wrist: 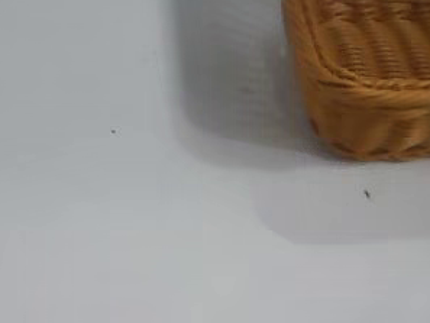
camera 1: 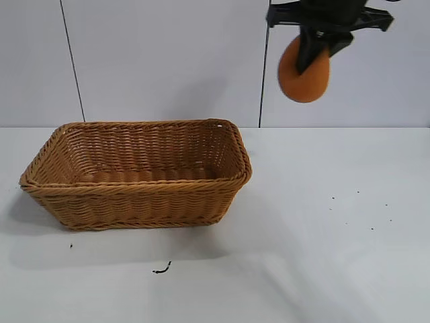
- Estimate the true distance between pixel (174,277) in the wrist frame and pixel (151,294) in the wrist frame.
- 1.7 centimetres.
